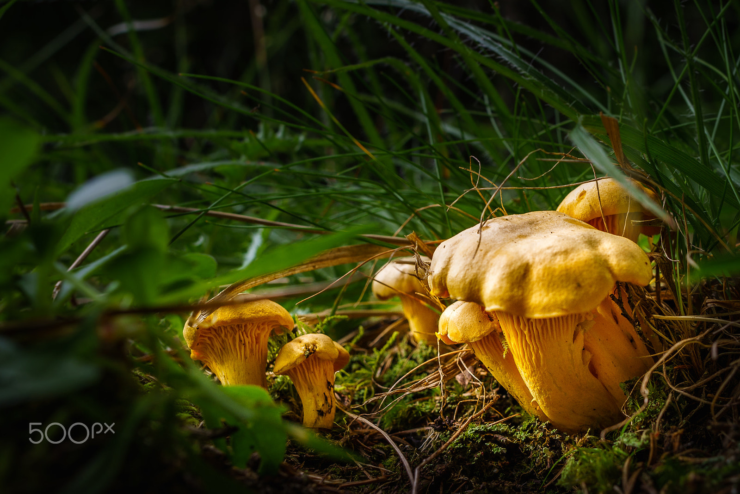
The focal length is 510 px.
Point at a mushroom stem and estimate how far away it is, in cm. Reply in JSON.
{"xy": [559, 370], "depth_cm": 14.8}
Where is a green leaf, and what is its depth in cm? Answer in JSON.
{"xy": [109, 209], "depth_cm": 14.0}
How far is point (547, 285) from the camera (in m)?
0.12
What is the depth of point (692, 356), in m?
0.14
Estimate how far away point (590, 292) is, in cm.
12.3
